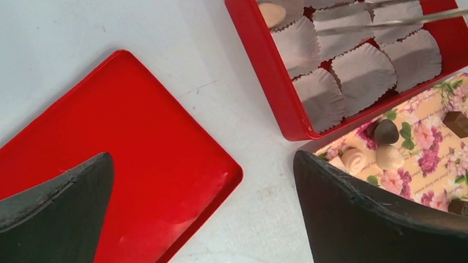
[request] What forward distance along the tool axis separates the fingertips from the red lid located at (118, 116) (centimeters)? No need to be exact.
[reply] About 14 cm along the axis.
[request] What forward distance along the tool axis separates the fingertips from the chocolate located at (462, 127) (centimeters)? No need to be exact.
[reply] About 17 cm along the axis.
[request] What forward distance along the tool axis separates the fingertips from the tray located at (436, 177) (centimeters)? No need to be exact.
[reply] About 12 cm along the axis.
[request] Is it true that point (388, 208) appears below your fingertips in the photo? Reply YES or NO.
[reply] YES.
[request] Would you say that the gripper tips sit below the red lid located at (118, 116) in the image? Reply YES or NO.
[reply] YES.
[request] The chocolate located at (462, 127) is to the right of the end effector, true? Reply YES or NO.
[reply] YES
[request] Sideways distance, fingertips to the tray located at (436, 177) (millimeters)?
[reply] Roughly 305 mm to the right.
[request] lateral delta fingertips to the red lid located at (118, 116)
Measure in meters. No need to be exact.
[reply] Close to 0.09 m to the left.
